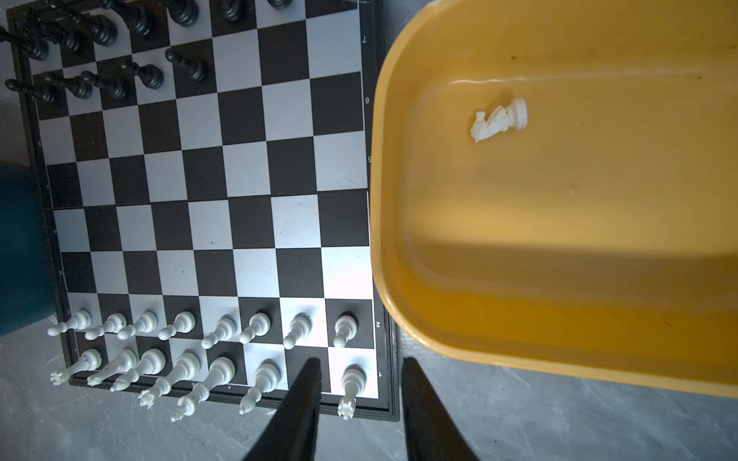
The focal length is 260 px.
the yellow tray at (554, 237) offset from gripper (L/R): Right: 5 in.
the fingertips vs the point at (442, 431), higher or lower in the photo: Higher.
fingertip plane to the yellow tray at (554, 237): 3 in.
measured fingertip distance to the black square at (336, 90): 6 in.
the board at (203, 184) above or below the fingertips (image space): Above.
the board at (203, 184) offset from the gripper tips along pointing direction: 5 in.
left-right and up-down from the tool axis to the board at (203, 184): Left: 5 in, up: 1 in.
